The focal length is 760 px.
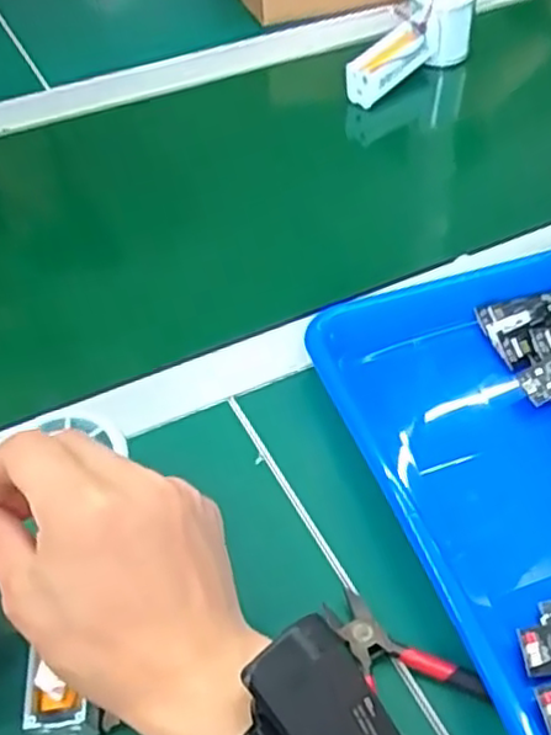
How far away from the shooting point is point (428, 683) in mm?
342

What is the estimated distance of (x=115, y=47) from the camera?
36.56 inches

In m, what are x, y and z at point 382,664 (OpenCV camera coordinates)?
(0.052, 0.145, 0.346)

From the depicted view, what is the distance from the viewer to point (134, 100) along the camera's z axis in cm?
72.9

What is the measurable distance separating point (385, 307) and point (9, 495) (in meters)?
0.259

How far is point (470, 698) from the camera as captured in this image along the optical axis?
337 millimetres

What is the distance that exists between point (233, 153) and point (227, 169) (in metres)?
0.018

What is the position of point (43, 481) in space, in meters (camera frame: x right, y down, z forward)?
(-0.083, 0.045, 0.285)

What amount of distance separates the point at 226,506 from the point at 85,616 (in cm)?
23.0

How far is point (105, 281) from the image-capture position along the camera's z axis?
86.8 cm

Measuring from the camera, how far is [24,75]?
863 mm

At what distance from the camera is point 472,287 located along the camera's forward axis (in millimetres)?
499

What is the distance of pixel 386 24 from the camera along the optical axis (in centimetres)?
74.1

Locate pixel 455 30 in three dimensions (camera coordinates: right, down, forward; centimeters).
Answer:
(16.9, -29.7, 73.4)

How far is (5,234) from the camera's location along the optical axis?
0.839 meters
